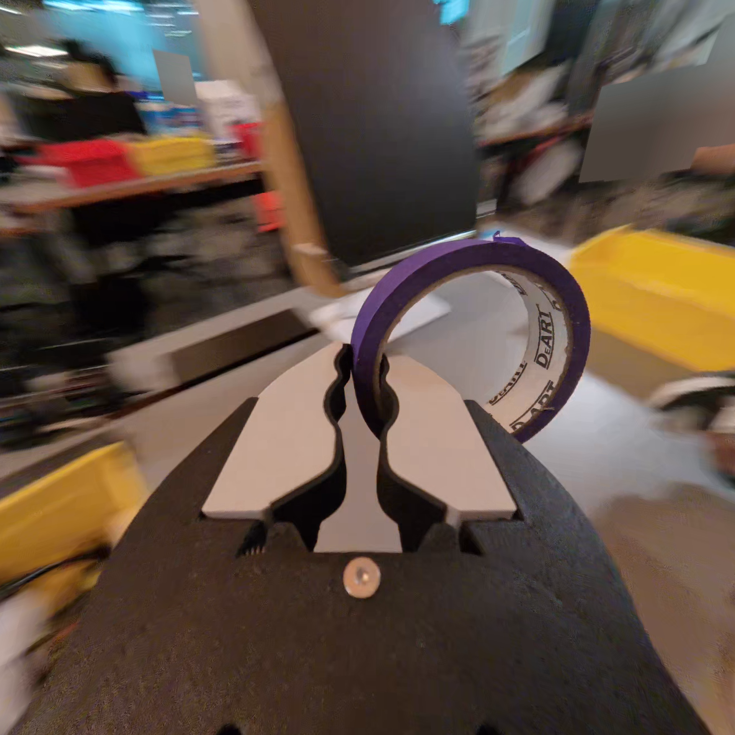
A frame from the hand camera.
<question>Which sits in front relative to the camera, the spot at pixel (446, 516) or the spot at pixel (658, 559)?</question>
<answer>the spot at pixel (446, 516)</answer>
<question>I'd like to know which is nearer the camera: the spot at pixel (28, 278) or the spot at pixel (408, 505).</question>
<answer>the spot at pixel (408, 505)</answer>
<question>The spot at pixel (28, 278) is how far from the spot at pixel (521, 280)? Report lengths in m.</question>
<answer>roughly 3.320 m</answer>
<question>How far does the camera sit from the spot at pixel (515, 717)? Report lengths in m.</question>
<answer>roughly 0.037 m</answer>
<question>Estimate the real-world distance between the spot at pixel (236, 324) and the spot at pixel (658, 559). Report lengths in m.</question>
<answer>roughly 0.676 m</answer>
<question>I'd like to know which is nearer the camera: the spot at pixel (236, 324) or the spot at pixel (521, 280).</question>
<answer>the spot at pixel (521, 280)</answer>
<question>Measure the spot at pixel (446, 516) to the spot at pixel (408, 505), straight line. Report lengths in m.</question>
<answer>roughly 0.009 m</answer>
